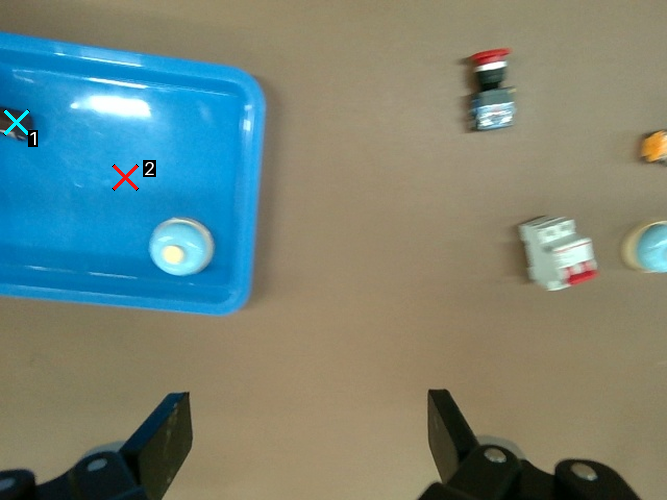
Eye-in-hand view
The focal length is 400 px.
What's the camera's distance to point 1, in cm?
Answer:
39.8
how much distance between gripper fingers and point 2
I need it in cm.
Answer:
37.9
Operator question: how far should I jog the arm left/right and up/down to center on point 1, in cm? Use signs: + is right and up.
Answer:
-30.5, 16.0
